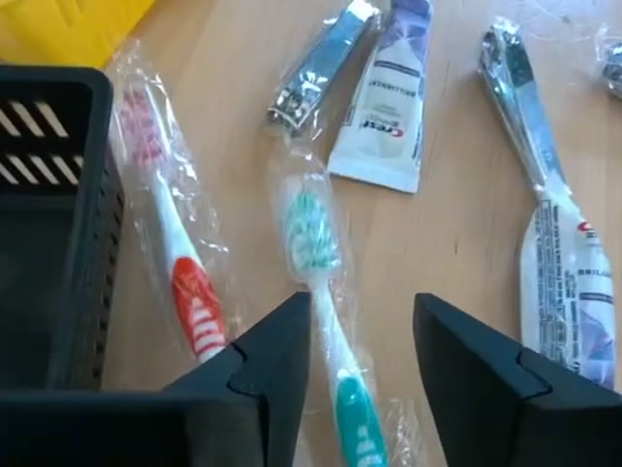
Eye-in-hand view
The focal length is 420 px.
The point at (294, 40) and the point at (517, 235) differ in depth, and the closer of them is the point at (517, 235).
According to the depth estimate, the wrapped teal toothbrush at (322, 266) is 14.4 cm from the camera.
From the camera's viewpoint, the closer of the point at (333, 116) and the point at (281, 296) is the point at (281, 296).
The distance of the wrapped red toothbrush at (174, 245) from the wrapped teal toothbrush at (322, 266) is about 5.2 cm.
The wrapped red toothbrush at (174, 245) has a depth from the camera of 14.8 cm.
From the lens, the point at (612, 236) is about 16.6 cm away.
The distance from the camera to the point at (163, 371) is 14.0 cm.
